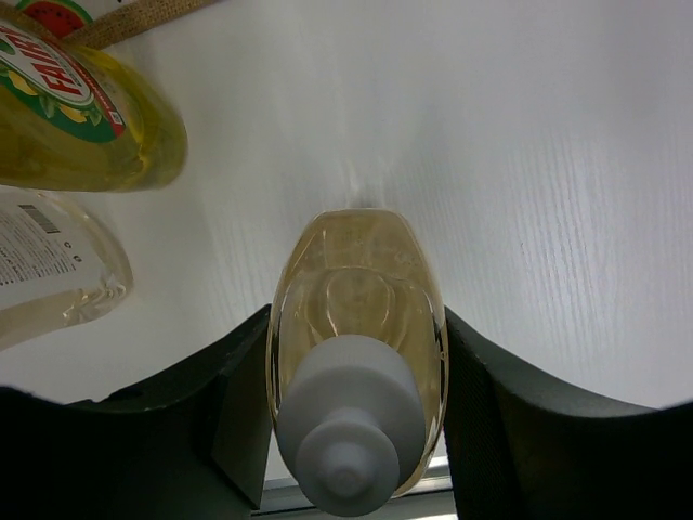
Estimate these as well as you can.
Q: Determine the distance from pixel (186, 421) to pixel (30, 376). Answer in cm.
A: Approx. 30.3 cm
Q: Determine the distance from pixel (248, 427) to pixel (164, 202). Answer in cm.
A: Approx. 20.1 cm
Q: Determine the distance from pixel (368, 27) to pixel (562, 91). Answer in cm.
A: Approx. 11.6 cm
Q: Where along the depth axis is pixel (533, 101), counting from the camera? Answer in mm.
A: Approx. 239 mm
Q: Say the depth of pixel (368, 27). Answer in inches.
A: Approx. 9.4 in
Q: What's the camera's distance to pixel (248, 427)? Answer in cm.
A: Approx. 10.4 cm
